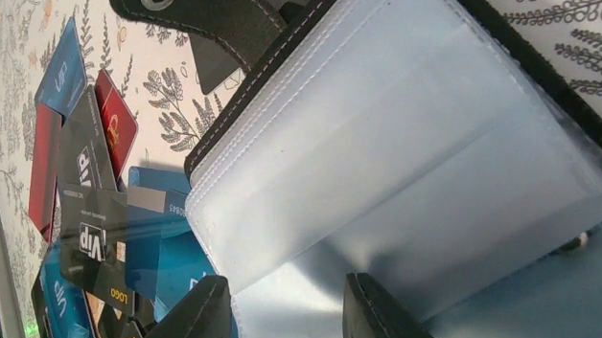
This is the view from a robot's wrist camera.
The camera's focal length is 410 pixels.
1. If the arm jogs its gripper a bit to the right in the camera image, does that move it away from or toward the red card at column 50, row 121?
Away from.
2. If you faced the camera, which of your ears, left or right, would be farther from the blue VIP card at column 63, row 80?
Left.
3. Moving the red card at column 50, row 121 the greatest distance sideways to touch a side border, which border, right or left, would it touch?
Right.
